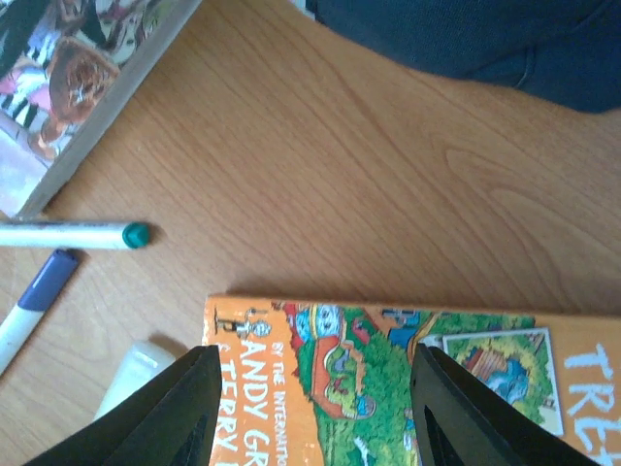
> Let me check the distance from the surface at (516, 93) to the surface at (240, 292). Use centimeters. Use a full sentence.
The straight-line distance between the surface at (516, 93) and the surface at (240, 292) is 15.5 cm.
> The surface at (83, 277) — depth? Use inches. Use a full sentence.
The depth of the surface at (83, 277) is 7.4 in.
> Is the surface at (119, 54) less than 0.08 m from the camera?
No.
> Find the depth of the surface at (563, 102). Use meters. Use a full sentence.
Seen from the camera, the surface at (563, 102) lies at a depth of 0.160 m.
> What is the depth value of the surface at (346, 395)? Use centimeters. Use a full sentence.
From the viewpoint of this photo, the surface at (346, 395) is 14.6 cm away.
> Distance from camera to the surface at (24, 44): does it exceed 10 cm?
Yes.
